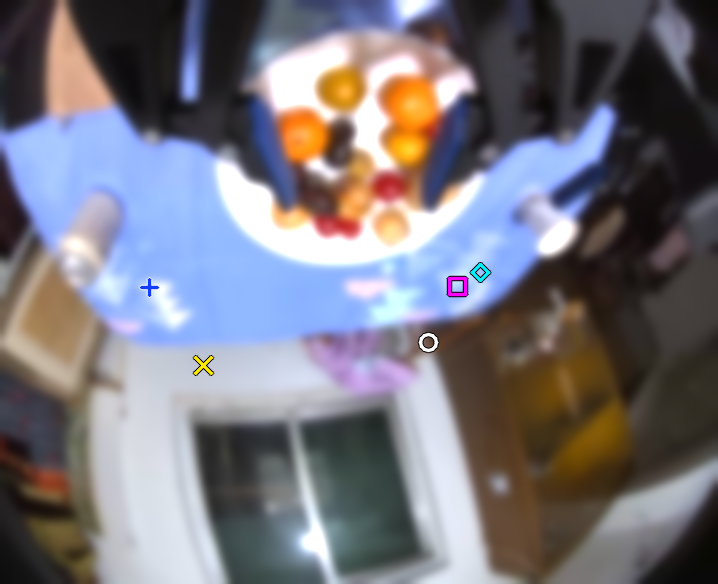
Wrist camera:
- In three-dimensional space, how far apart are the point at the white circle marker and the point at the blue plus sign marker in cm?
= 106.7
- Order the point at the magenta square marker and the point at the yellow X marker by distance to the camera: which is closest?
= point at the magenta square marker
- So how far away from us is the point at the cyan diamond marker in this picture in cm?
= 50.9
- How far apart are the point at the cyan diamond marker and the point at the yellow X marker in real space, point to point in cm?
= 123.2
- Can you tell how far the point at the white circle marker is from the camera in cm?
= 115.5
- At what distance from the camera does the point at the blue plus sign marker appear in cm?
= 32.9
